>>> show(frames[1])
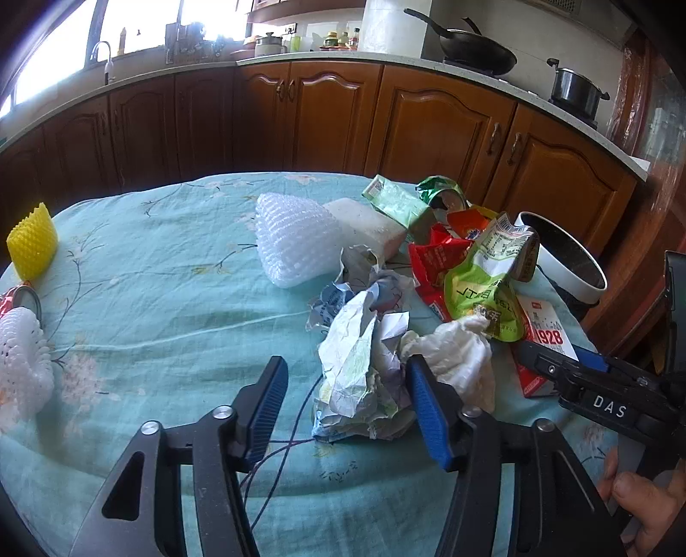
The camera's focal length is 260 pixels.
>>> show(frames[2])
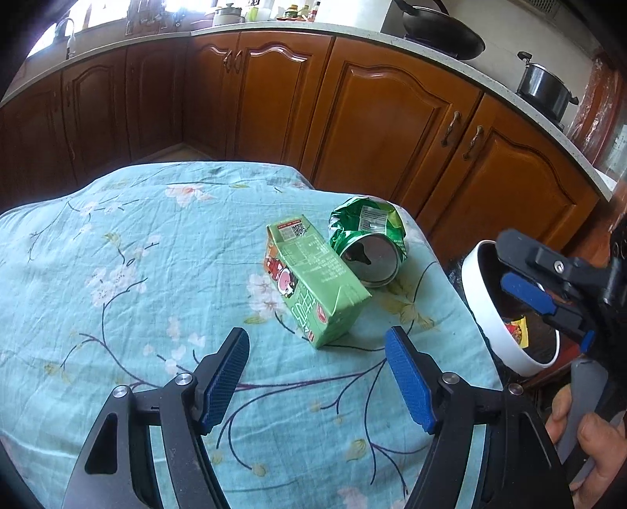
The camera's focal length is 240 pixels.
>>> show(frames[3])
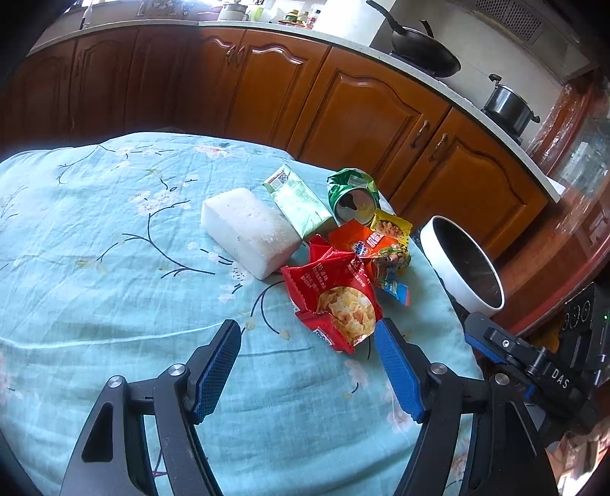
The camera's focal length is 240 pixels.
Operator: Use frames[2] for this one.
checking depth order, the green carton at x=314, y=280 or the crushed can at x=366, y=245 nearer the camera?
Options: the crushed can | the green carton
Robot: the green carton
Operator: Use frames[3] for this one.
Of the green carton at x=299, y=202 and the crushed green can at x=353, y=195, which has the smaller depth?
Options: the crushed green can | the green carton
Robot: the green carton
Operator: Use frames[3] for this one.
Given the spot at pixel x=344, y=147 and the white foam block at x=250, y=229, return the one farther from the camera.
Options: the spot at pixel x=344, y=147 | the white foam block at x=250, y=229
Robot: the spot at pixel x=344, y=147
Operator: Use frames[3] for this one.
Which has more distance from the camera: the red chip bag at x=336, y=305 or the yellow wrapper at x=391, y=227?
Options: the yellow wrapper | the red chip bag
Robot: the yellow wrapper
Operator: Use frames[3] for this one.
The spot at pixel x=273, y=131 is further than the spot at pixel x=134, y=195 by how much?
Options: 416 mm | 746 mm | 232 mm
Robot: 746 mm
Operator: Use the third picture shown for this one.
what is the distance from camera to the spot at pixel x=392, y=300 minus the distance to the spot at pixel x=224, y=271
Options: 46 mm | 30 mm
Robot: 46 mm
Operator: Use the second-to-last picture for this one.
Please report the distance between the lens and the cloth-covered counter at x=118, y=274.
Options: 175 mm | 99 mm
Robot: 175 mm
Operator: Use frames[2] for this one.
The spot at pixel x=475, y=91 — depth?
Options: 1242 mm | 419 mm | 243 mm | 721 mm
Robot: 419 mm
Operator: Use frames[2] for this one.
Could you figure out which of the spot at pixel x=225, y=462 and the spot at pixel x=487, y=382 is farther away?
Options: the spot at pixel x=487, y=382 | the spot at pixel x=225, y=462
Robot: the spot at pixel x=487, y=382
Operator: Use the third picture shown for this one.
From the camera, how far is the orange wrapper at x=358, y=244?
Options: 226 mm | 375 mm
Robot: 226 mm
